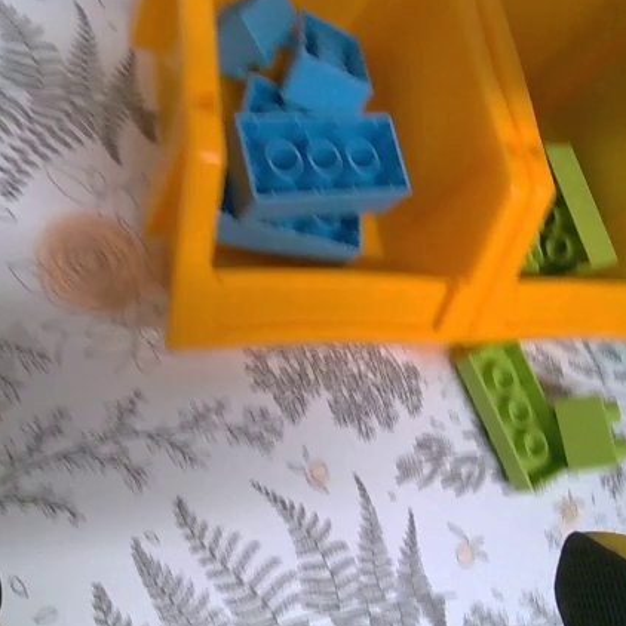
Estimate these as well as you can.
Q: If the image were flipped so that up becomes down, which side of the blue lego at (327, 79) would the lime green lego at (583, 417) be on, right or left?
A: right
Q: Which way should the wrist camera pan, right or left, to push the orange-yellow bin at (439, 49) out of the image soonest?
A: left
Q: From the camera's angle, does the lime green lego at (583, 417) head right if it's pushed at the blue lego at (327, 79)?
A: no
